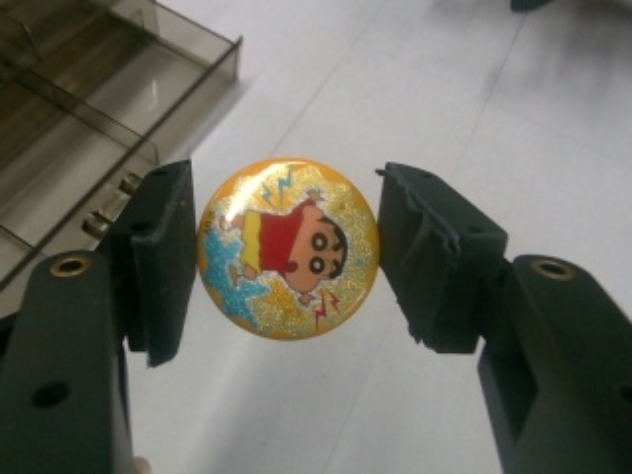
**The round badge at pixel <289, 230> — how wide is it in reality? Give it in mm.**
around 40 mm

